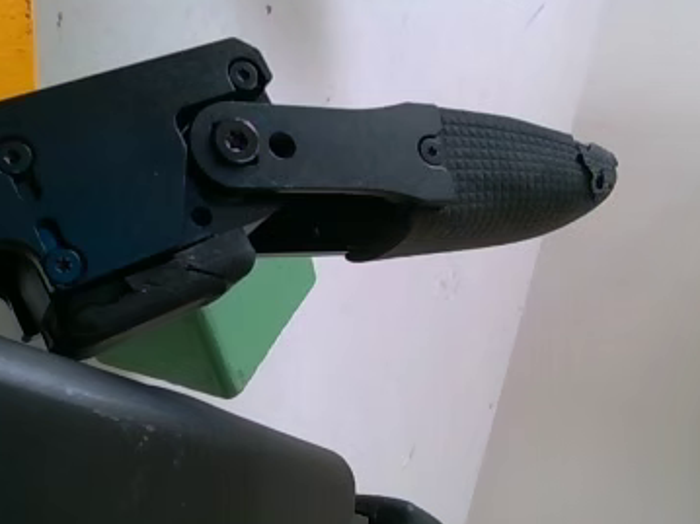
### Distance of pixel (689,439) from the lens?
81.6 cm.

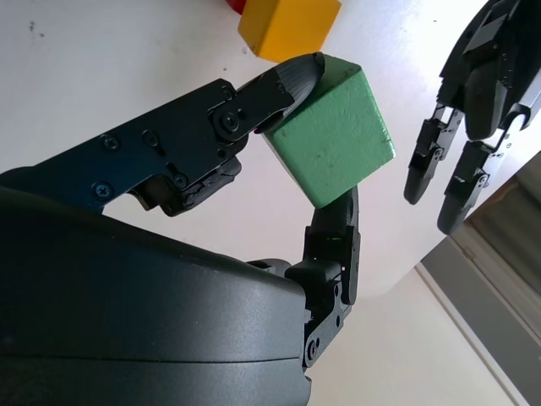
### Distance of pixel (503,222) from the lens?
203.8 cm.

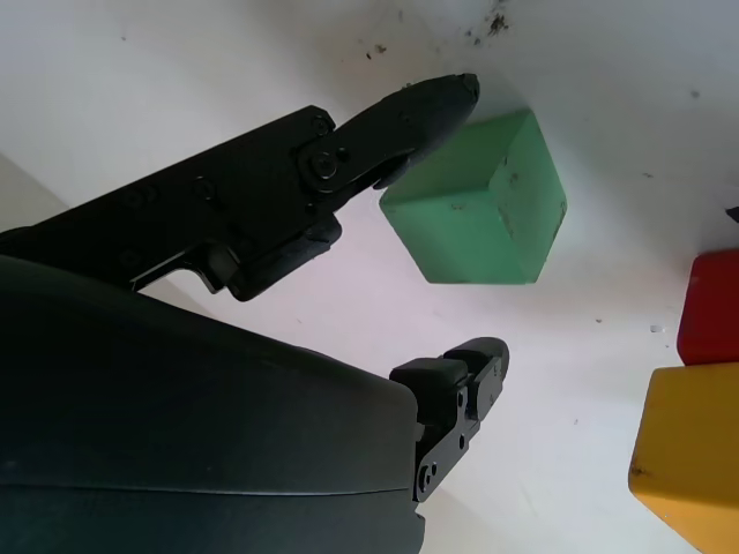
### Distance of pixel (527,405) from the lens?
35.2 cm.

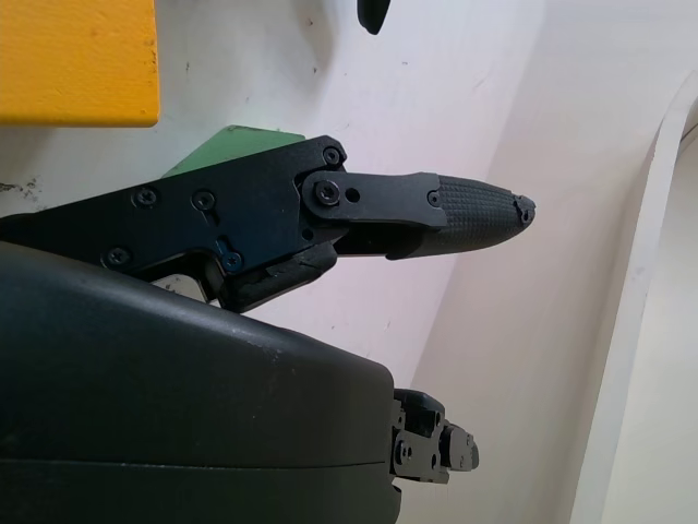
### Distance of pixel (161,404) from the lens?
5.6 cm.

